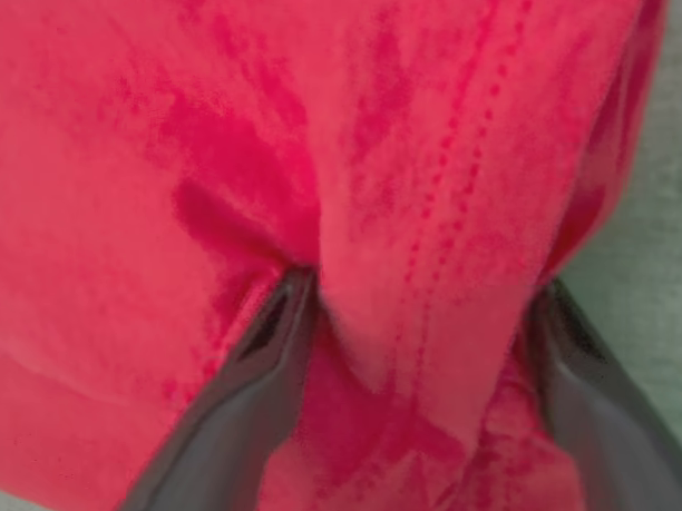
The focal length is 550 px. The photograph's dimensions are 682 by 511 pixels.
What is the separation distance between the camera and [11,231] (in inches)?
4.93

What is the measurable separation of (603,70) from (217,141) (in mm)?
66

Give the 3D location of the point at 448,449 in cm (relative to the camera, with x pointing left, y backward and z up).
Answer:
(-1.9, -9.4, -3.4)

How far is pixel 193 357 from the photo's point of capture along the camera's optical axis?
0.367 feet

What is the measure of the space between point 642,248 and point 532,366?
2.5 centimetres

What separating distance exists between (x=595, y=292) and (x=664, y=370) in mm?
16

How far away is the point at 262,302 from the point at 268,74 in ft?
0.127

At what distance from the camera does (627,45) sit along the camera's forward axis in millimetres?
69

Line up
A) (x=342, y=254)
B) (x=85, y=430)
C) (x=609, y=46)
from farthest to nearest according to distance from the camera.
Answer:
1. (x=85, y=430)
2. (x=342, y=254)
3. (x=609, y=46)

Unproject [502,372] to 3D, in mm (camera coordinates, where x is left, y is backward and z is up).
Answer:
(-27, -88, -19)

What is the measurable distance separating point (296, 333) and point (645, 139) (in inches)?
2.38

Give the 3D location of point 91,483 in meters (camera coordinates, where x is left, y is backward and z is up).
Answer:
(0.060, -0.139, -0.055)

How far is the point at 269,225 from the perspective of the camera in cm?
10.2

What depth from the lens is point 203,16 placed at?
0.097 metres

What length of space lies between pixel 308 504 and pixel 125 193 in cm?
7.0

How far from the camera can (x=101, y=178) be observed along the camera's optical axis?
0.371 feet

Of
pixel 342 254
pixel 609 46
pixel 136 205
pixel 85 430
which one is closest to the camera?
pixel 609 46

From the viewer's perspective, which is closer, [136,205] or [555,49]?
[555,49]

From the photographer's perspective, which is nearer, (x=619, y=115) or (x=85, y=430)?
(x=619, y=115)

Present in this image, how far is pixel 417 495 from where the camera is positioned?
0.323ft

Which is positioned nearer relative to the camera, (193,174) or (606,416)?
(606,416)

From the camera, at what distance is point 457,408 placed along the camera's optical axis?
0.091m

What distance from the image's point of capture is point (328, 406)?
0.337 feet
